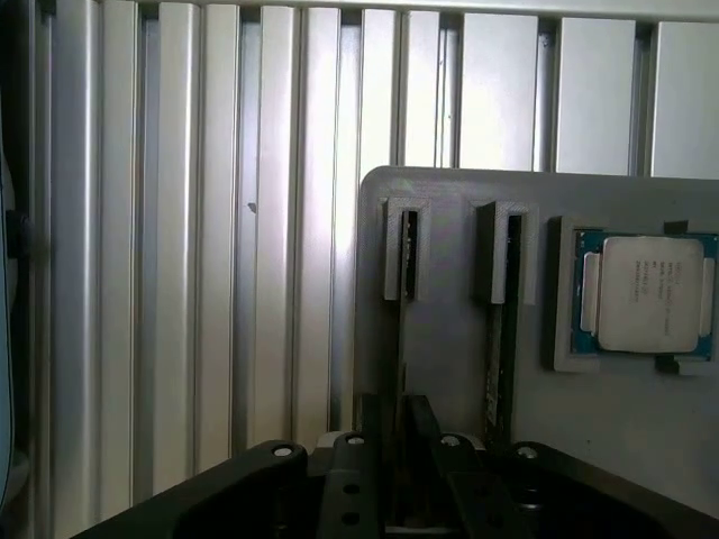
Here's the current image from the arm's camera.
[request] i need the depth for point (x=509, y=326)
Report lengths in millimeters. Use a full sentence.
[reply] Measured from the camera, point (x=509, y=326) is 150 millimeters away.
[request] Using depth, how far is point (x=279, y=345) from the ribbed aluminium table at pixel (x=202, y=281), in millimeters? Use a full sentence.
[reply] A string stretched from point (x=279, y=345) to the ribbed aluminium table at pixel (x=202, y=281) would measure 40 millimeters.
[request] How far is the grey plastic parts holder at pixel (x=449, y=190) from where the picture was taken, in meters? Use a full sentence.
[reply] The grey plastic parts holder at pixel (x=449, y=190) has a depth from the camera of 0.170 meters.
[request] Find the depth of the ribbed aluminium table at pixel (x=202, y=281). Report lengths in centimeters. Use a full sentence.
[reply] The range from the camera to the ribbed aluminium table at pixel (x=202, y=281) is 17.7 centimeters.
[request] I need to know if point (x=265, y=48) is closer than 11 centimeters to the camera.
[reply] No
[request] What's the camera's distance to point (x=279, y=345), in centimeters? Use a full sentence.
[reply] Measured from the camera, point (x=279, y=345) is 17.8 centimeters away.
